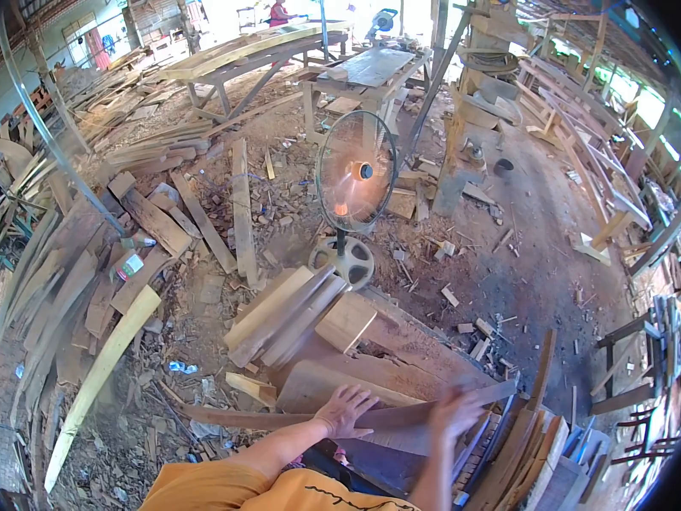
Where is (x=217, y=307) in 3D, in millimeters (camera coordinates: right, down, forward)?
(-750, 320, 1463)

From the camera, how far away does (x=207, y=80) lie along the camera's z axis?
1793 millimetres

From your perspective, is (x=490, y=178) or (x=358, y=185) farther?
(x=490, y=178)

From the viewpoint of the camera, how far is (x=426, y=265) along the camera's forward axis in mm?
1579

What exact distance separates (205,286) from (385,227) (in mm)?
1240

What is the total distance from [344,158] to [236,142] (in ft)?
5.654

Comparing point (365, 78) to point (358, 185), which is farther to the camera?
point (358, 185)

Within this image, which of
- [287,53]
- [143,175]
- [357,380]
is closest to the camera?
[357,380]

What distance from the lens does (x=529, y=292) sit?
4.734 feet

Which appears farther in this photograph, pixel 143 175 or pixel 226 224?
pixel 143 175

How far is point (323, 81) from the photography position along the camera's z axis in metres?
1.475

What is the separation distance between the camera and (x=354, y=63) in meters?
1.648

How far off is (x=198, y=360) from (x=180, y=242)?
32.84 inches

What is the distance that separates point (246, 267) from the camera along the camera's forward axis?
4.936 ft

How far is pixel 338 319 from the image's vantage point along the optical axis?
70.7cm

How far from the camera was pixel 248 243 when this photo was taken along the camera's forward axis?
160.2 cm

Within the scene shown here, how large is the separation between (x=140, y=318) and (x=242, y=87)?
3.242 m

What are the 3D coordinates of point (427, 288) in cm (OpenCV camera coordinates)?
(51.8, 19.3, 149.1)

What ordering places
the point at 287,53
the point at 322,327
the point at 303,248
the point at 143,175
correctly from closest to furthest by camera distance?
the point at 322,327, the point at 303,248, the point at 143,175, the point at 287,53

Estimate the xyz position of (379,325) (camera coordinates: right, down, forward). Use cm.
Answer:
(11.5, 20.2, 73.4)

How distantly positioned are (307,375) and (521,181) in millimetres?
2551

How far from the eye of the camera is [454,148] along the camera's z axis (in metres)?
1.246

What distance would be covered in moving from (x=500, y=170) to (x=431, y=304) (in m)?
1.636
